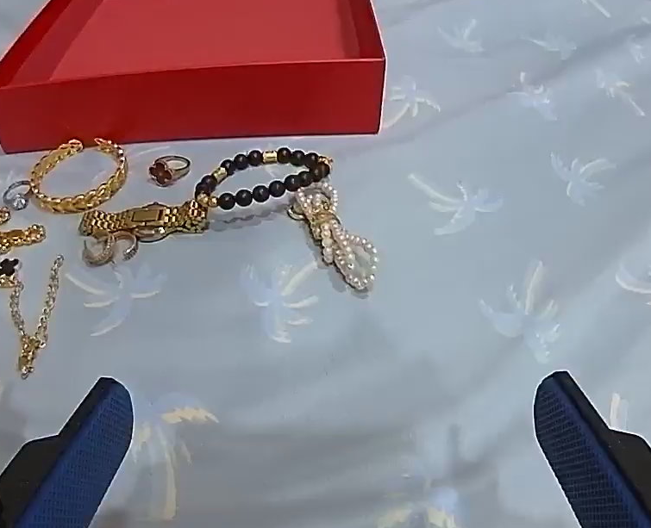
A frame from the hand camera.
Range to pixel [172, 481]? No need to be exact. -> About 18 centimetres
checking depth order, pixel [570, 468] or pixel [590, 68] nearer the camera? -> Pixel [570, 468]
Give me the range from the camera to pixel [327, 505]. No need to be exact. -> About 17 centimetres
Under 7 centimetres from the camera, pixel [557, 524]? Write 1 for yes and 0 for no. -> 0
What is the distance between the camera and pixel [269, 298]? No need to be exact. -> About 23 centimetres
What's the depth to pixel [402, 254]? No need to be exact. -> About 25 centimetres
